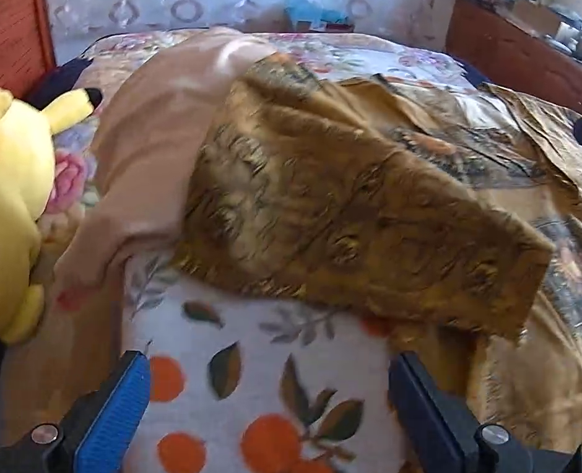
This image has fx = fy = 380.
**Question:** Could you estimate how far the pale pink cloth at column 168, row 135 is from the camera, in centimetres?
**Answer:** 21.8 cm

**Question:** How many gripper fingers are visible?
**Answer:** Two gripper fingers are visible.

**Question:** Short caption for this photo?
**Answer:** Gripper over cloths on a bed

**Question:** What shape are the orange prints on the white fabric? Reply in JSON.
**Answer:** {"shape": "round"}

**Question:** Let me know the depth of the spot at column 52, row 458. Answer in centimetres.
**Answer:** 5.8 cm

